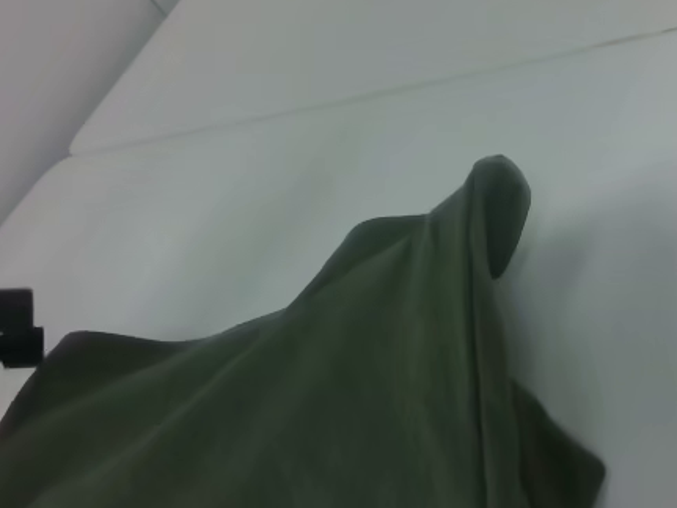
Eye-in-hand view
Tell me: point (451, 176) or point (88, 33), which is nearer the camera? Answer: point (451, 176)
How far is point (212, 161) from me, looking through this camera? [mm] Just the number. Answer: 654
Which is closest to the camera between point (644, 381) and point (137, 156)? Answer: point (644, 381)
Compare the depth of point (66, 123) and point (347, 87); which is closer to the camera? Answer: point (347, 87)
